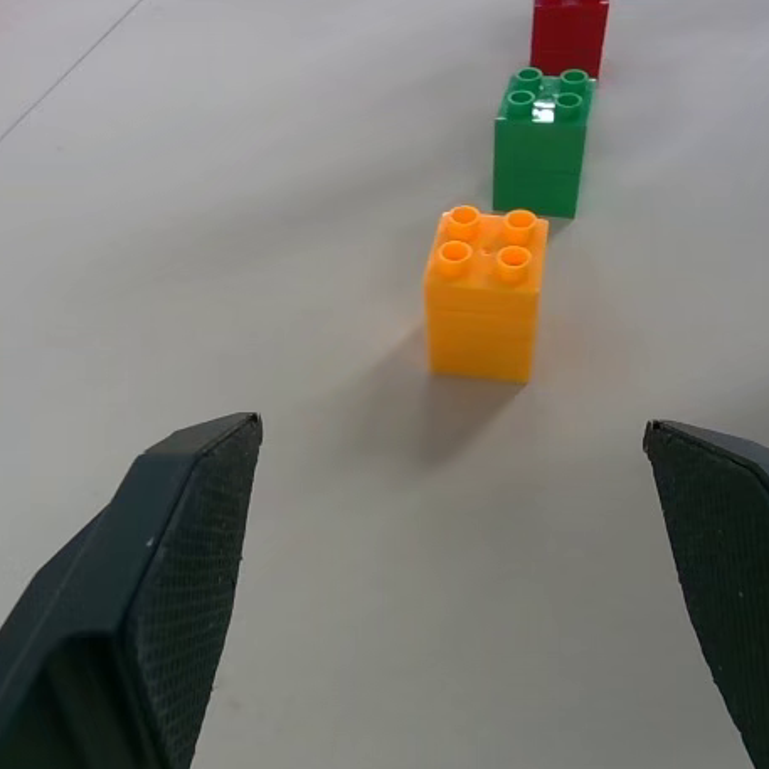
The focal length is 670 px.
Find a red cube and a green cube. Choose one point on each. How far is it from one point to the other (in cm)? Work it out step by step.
Red cube: pixel (571, 29), depth ≈ 28.7 cm
Green cube: pixel (542, 142), depth ≈ 22.7 cm
Gap in the image plane ≈ 7.7 cm
Depth gap = 28.7 - 22.7 = 6.0 cm
Straight-line distance = √(gap in the image plane² + depth gap²) = √(7.7² + 6.0²) = 9.8 cm
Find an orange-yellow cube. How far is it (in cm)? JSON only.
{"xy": [487, 293], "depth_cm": 17.7}
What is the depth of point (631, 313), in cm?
20.7
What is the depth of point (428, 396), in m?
0.20
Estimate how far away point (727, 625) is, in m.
0.08
